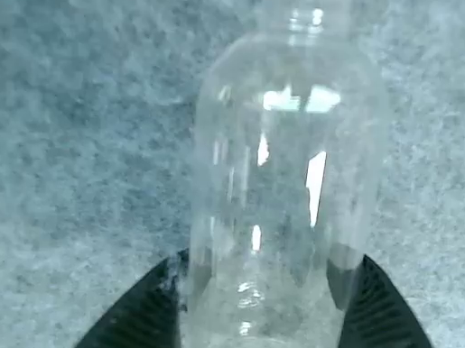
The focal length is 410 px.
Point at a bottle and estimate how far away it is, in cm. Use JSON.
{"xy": [290, 122], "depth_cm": 10.1}
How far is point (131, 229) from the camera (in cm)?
12.1
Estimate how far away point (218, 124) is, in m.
0.103
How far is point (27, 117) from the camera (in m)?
0.109
